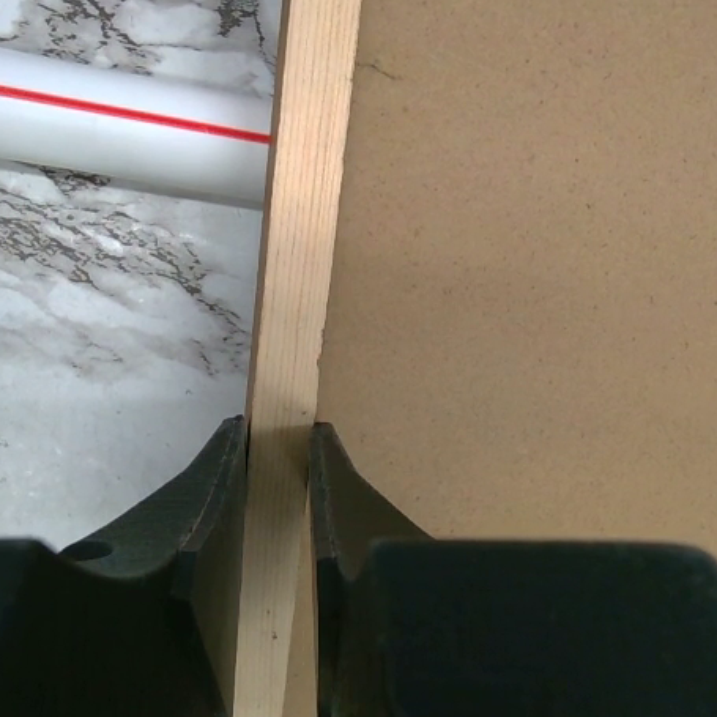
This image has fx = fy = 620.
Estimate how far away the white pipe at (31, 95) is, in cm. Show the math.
Physical span ≈ 2.4 cm
Opposite edges: (20, 160), (39, 56)
Span in pixels = √((39 − 20)² + (160 − 56)²) = 106 px
Distance from the camera = focal length × physical span / span in pixels = 620 × 2.4 / 106 = 14.0 cm
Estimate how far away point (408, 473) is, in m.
0.17
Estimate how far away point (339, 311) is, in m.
0.16
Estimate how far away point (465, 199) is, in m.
0.16
